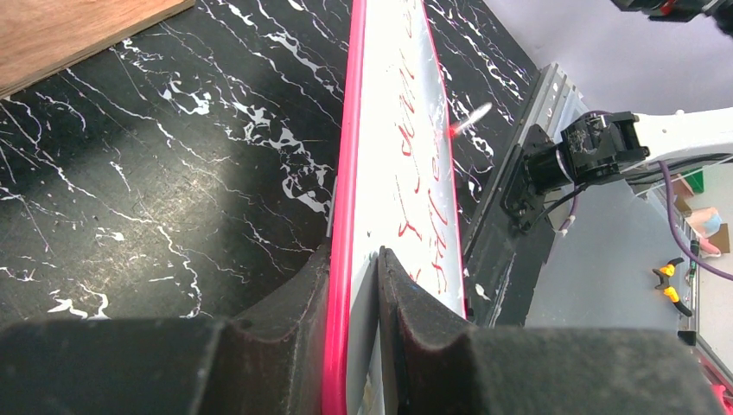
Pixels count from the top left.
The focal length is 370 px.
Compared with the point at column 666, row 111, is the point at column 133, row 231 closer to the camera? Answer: Yep.
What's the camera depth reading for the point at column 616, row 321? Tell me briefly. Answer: Somewhere near 611 millimeters.
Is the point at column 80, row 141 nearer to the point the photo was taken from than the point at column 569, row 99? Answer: Yep.
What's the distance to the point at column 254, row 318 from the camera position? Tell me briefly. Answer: I'd say 78 millimeters.
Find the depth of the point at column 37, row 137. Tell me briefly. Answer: About 268 millimeters from the camera.
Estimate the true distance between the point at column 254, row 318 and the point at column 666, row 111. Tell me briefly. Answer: Close to 899 millimeters.
